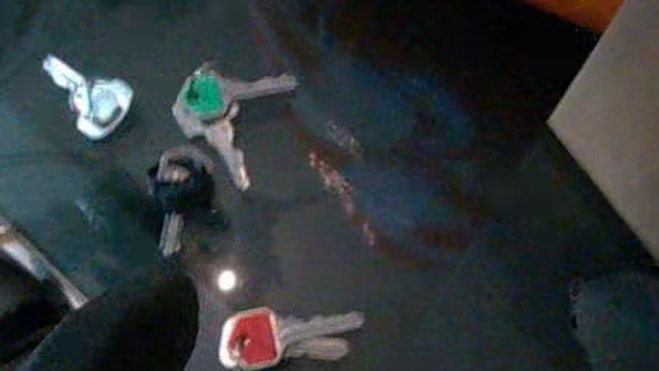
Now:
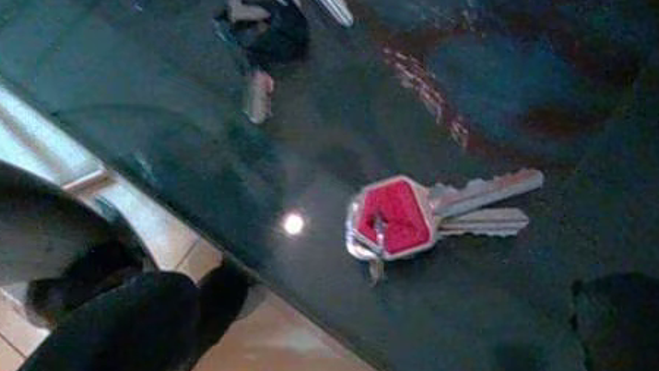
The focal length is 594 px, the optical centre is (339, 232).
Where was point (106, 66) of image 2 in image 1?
[58, 193]
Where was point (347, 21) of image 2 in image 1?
[244, 186]
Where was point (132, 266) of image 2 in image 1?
[57, 323]
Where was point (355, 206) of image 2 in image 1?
[228, 327]
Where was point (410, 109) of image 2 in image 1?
[281, 257]
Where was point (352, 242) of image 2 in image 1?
[222, 354]
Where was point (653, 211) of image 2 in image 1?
[436, 352]
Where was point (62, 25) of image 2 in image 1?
[28, 155]
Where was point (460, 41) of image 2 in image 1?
[323, 211]
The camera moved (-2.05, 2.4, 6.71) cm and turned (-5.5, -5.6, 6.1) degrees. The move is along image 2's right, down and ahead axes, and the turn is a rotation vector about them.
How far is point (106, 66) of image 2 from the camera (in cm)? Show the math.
Same point in image 1: (58, 193)
Lens distortion: small
Corrected for the turn = (58, 193) rotated by (5.5, 5.6, -6.1) degrees = (119, 164)
Disparity in y = 164 - 66 = 98 px
Pixels from centre = 164 - 232 = -68 px
Depth = (focal length * move down - pixels from centre * move ahead) / disparity = (594 * 2.4 - (-68) * 6.71) / 98 = (1425.6 - (-456.28)) / 98 = 1881.88 / 98 = 19.2 cm
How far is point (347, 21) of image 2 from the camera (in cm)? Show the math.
Same point in image 1: (244, 186)
Lens distortion: small
Corrected for the turn = (244, 186) rotated by (5.5, 5.6, -6.1) degrees = (295, 136)
Disparity in y = 136 - 21 = 115 px
Pixels from centre = 136 - 232 = -96 px
Depth = (focal length * move down - pixels from centre * move ahead) / disparity = (594 * 2.4 - (-96) * 6.71) / 115 = (1425.6 - (-644.16)) / 115 = 2069.76 / 115 = 18.0 cm
